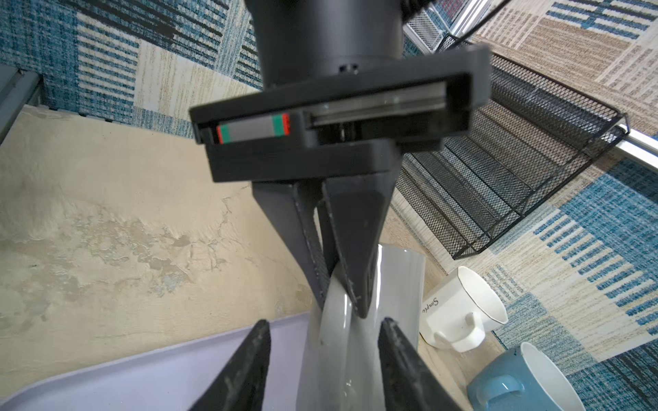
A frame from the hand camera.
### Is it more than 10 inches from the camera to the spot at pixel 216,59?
Yep

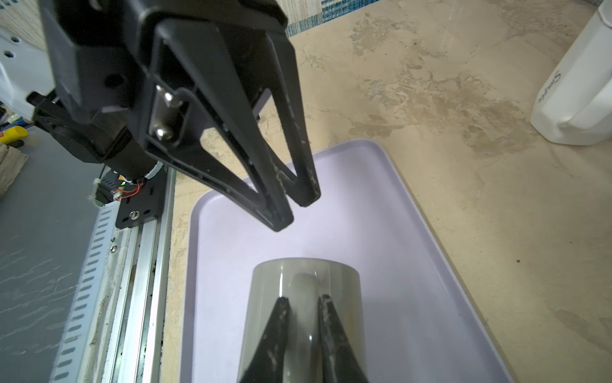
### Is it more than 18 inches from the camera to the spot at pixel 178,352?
Nope

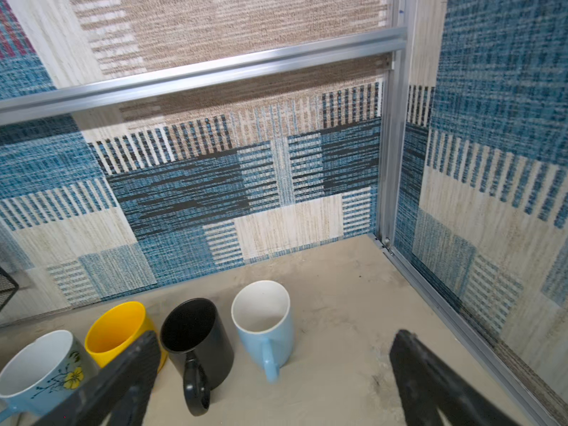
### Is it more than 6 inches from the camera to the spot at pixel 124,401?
Nope

